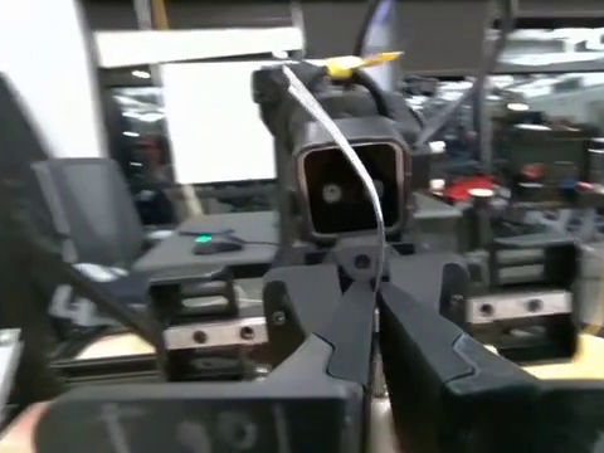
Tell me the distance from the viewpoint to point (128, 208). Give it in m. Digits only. 2.3
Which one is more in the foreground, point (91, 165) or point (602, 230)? point (91, 165)
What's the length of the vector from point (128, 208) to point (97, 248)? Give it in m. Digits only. 0.3
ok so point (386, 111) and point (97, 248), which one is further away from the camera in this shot point (97, 248)
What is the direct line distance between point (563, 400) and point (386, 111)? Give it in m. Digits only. 0.2
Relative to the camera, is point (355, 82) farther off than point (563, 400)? Yes.
